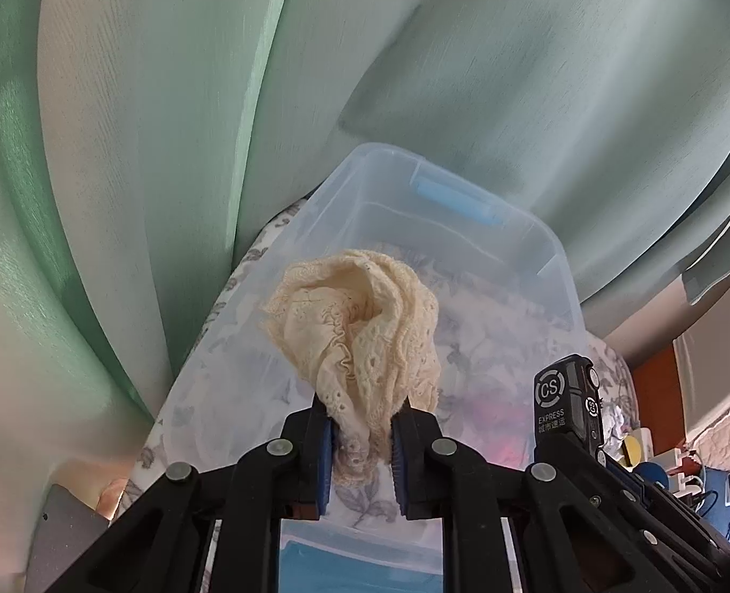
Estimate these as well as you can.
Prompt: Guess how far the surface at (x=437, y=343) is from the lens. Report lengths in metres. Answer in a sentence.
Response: The distance between the lens and the surface at (x=437, y=343) is 0.364 metres.

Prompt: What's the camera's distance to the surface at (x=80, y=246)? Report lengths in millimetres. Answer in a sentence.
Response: From where the picture was taken, the surface at (x=80, y=246) is about 128 millimetres away.

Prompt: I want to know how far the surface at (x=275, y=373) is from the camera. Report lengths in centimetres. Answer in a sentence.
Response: The distance from the camera to the surface at (x=275, y=373) is 28.5 centimetres.

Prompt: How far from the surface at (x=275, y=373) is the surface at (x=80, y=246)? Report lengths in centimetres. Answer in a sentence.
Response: The straight-line distance between the surface at (x=80, y=246) and the surface at (x=275, y=373) is 19.9 centimetres.

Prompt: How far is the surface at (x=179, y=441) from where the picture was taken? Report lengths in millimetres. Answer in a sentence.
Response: The surface at (x=179, y=441) appears at a camera distance of 218 millimetres.

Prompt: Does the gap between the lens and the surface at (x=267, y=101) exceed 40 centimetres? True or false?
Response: false

